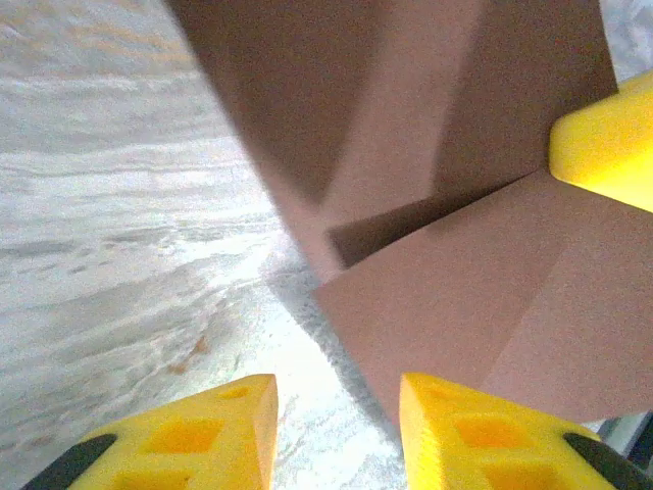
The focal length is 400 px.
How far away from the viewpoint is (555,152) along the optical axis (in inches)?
4.19

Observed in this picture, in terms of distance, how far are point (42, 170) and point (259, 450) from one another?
0.07 meters

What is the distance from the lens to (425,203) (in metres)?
0.12

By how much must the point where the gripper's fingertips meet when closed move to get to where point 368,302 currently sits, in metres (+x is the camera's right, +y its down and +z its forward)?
(0.010, -0.017, 0.031)

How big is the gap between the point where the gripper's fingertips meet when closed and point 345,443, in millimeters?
52

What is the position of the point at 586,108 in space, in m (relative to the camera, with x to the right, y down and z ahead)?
(0.065, -0.035, 0.101)

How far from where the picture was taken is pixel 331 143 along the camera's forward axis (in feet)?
0.37

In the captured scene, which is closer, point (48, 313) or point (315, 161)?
point (48, 313)

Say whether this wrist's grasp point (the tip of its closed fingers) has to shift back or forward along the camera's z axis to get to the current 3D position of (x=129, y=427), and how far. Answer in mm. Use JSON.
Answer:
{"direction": "back", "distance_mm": 26}

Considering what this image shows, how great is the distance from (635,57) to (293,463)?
0.975ft

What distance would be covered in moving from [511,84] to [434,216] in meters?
0.04

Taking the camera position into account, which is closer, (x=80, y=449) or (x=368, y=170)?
(x=80, y=449)

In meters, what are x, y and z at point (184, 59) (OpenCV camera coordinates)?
(-0.038, -0.048, 0.102)

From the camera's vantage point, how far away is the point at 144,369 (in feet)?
0.33

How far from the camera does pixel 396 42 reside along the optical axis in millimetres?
106

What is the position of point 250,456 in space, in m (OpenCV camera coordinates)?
(-0.014, 0.036, 0.069)

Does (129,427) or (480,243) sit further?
(480,243)

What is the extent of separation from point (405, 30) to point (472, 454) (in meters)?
0.10

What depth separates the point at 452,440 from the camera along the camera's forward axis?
0.204 feet

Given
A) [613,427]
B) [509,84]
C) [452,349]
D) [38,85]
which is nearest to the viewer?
[38,85]

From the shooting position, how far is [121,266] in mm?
96

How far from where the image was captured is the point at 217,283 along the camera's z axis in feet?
0.36

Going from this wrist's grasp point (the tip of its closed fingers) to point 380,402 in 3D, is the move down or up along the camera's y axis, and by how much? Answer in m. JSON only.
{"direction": "down", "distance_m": 0.019}

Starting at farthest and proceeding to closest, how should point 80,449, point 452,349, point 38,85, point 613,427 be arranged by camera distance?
1. point 613,427
2. point 452,349
3. point 38,85
4. point 80,449

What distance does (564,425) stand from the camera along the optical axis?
0.07 metres

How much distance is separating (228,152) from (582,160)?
0.09 meters
